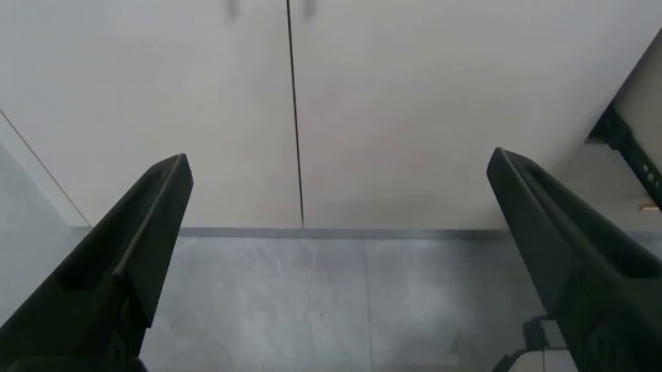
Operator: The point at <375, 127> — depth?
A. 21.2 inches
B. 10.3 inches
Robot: A. 21.2 inches
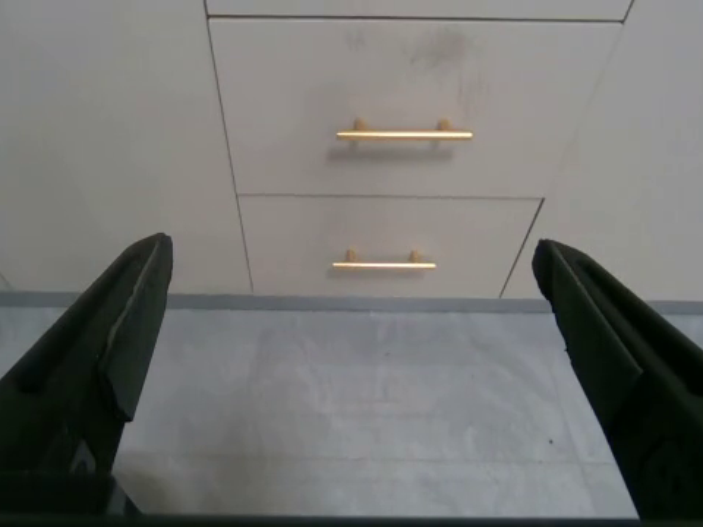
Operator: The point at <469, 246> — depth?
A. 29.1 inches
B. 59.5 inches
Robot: A. 29.1 inches
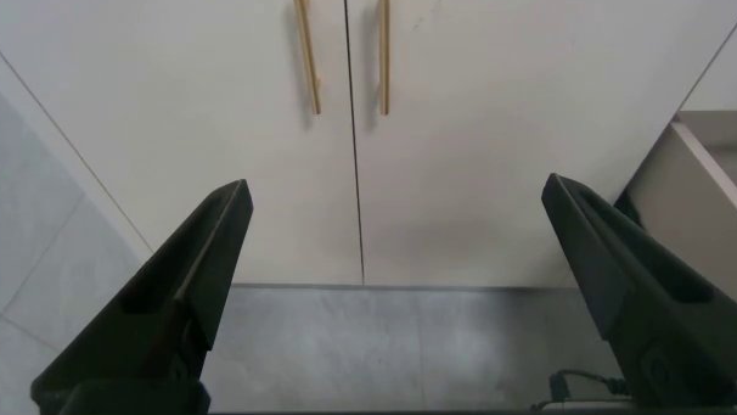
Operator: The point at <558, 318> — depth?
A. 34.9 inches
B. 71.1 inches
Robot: A. 34.9 inches
